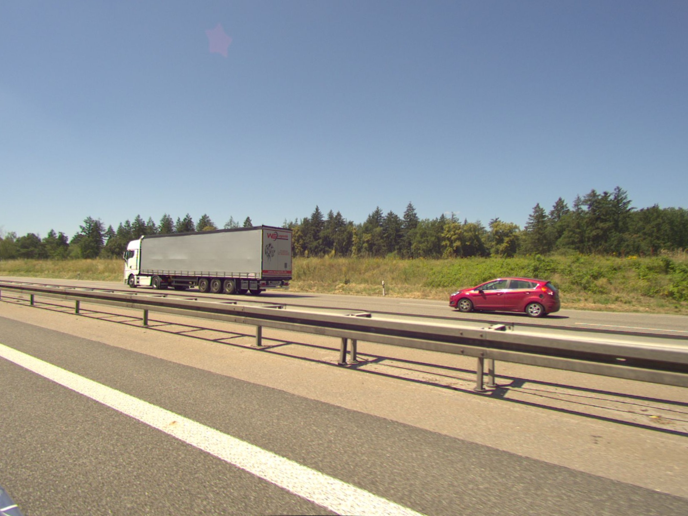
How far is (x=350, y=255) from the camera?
3678cm

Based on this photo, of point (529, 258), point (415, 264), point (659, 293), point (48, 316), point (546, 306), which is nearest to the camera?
point (48, 316)

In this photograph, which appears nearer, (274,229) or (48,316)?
(48,316)

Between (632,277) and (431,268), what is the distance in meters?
11.5

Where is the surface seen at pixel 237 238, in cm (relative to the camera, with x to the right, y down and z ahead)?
(-641, -114, 2531)

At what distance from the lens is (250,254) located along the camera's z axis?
24.5m

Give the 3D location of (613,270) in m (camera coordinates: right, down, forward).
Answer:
(14.76, 0.65, 24.76)

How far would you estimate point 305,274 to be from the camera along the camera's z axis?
79.0ft

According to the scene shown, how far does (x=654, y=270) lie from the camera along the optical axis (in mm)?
23454

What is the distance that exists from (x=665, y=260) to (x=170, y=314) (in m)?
25.2

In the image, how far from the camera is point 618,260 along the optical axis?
25.3 meters

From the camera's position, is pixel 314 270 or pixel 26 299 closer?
pixel 26 299

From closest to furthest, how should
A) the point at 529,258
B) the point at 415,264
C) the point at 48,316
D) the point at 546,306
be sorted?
the point at 48,316 → the point at 546,306 → the point at 529,258 → the point at 415,264

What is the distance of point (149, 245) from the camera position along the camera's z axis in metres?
31.3

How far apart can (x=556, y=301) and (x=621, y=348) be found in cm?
1245

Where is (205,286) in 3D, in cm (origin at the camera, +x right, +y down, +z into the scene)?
(-985, 198, 2978)

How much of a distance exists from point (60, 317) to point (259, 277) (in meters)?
13.8

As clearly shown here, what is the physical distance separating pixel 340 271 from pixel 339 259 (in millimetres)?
2090

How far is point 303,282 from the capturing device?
24215 millimetres

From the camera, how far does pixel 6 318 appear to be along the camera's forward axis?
1026 cm

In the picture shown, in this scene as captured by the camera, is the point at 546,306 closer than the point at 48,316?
No

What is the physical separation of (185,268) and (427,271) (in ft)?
54.5

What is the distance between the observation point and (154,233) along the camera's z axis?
100ft
